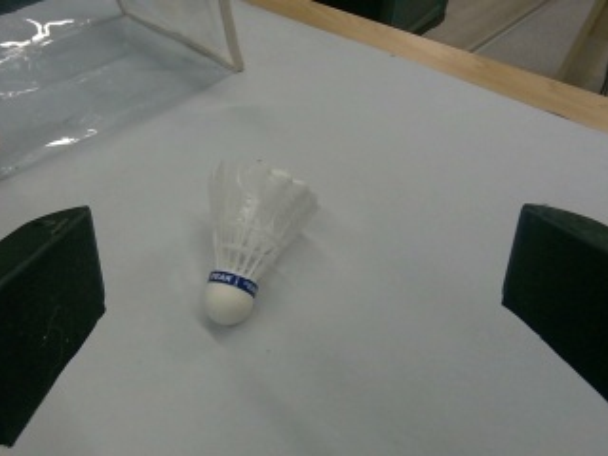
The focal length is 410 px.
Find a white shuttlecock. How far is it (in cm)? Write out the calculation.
Location: (251, 240)
Endpoints: (206, 284), (278, 170)
Span in the image = √((278 - 206)² + (284 - 170)²) = 135 px
Physical span ≈ 6.9 cm
Depth = focal length × physical span / span in the image = 410 × 6.9 / 135 = 21.0 cm
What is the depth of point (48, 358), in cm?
7.0
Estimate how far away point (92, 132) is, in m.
0.333
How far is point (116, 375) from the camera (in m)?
0.200
